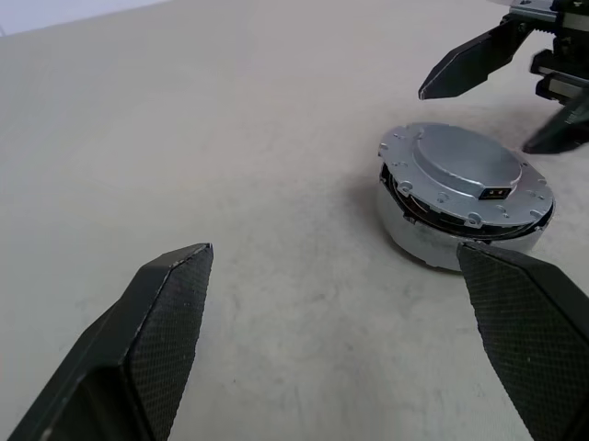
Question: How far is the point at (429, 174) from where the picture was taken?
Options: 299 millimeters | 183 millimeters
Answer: 183 millimeters

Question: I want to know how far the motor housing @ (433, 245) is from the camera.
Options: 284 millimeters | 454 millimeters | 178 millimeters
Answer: 178 millimeters

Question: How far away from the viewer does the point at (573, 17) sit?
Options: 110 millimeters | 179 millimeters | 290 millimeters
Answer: 179 millimeters

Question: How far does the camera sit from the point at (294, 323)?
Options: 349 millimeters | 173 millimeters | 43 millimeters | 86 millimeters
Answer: 173 millimeters

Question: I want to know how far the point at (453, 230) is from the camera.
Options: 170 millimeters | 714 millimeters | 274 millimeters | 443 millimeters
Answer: 170 millimeters

